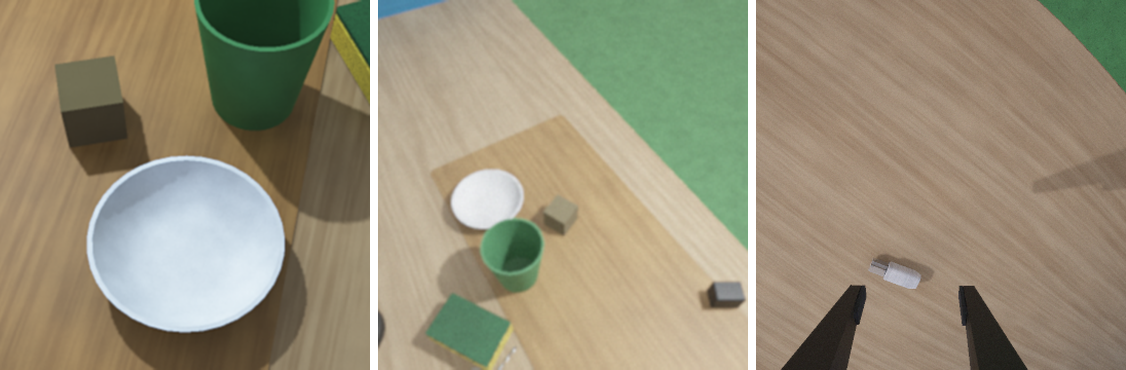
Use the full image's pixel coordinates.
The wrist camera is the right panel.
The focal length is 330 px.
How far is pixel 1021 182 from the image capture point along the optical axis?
0.927 ft

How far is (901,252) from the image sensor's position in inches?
11.55

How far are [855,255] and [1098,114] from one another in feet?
0.830

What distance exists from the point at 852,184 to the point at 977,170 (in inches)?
4.16

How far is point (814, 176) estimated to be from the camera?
268mm

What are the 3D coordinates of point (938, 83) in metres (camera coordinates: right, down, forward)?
(-0.002, -0.080, 0.255)

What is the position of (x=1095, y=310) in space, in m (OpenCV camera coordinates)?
(0.176, 0.141, 0.332)

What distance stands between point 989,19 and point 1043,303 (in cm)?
27.5

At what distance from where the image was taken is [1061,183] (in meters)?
0.286

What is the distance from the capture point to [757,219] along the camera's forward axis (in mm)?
275

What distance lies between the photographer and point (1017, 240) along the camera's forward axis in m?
0.298

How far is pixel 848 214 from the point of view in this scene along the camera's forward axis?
0.280 metres

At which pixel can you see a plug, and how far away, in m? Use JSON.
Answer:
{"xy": [895, 273], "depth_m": 0.285}

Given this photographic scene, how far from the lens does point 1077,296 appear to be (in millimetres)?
323
